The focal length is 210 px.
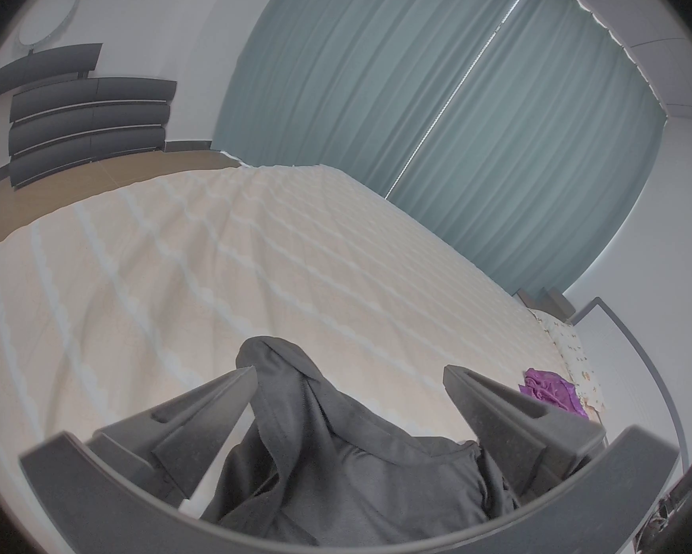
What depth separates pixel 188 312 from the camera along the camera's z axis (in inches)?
6.83

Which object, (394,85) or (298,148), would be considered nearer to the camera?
(394,85)

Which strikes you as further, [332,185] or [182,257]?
[332,185]

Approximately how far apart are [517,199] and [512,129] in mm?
460

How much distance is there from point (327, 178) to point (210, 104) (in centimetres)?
148.0

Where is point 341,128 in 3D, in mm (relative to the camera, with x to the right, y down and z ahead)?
(-33, -1010, 1198)

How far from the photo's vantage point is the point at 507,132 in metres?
0.881

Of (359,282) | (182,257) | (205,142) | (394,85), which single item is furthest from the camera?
(205,142)

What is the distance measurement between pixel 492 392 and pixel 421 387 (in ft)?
0.744

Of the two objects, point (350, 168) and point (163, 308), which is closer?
point (163, 308)

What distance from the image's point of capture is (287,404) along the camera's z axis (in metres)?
0.149

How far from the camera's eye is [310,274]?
0.309 metres

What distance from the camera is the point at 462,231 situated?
128.7 cm

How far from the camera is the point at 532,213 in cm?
106.4

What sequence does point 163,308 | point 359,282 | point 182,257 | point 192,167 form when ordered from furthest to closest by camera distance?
point 192,167, point 359,282, point 182,257, point 163,308

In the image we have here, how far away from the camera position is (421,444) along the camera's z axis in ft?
0.585

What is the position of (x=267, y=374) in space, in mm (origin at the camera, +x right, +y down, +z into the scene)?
(-67, 83, 160)

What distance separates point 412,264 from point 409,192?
0.932 meters

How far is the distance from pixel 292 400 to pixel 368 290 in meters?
0.230

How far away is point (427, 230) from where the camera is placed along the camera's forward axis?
3.360ft

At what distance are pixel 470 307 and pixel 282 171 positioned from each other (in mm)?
711

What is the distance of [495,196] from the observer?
1106 mm

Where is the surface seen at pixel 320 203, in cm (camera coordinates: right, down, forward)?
(-7.1, -20.2, 54.1)
